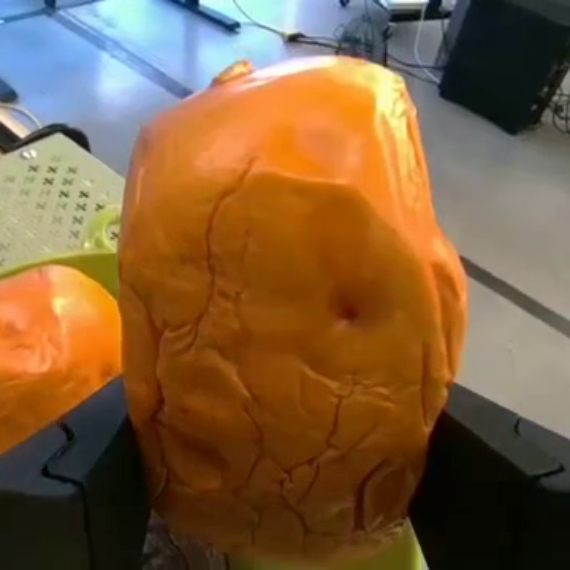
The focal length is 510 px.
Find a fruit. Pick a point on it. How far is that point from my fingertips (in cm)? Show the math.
Where the fingertips would meet: at (279, 372), depth: about 10.9 cm
Fruit: at (293, 277), depth: about 6.7 cm
Ahead = object depth - fingertip depth = 6.7 - 10.9 = -4.2 cm
Right of the fingertips: about -0.2 cm
Down from the fingertips: about -1.9 cm
Total distance = sqrt(ahead^2 + right^2 + down^2) = sqrt((-4.2)^2 + (-0.2)^2 + (-1.9)^2) = 4.6 cm
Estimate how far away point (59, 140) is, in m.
0.329
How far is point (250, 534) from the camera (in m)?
0.082
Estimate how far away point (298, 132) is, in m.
0.068
